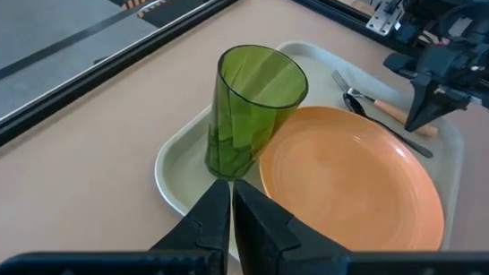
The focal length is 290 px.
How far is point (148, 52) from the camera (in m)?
0.544
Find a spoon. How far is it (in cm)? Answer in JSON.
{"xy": [352, 103], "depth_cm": 57.0}
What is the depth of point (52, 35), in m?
2.062
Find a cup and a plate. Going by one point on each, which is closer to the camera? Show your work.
Cup: at (261, 85), depth: about 34.2 cm
Plate: at (344, 176), depth: about 43.2 cm
Depths: 34.2 < 43.2
Closer: cup
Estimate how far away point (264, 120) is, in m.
0.284
